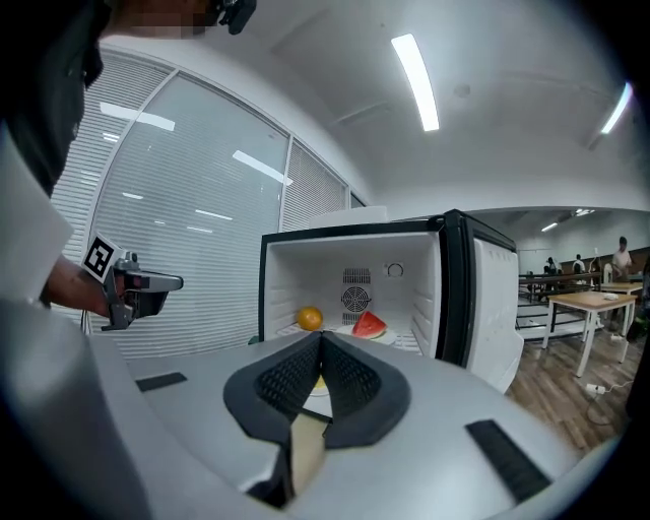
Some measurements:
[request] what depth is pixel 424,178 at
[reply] ~230.8cm
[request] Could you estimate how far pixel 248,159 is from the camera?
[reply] ~90.7cm
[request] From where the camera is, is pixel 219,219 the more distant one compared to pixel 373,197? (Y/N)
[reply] N
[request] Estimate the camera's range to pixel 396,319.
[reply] ~42.9cm
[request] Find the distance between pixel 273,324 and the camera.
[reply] ~38.2cm
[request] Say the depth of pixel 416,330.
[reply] ~33.3cm
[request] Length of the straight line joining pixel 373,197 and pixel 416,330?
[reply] ~294.0cm
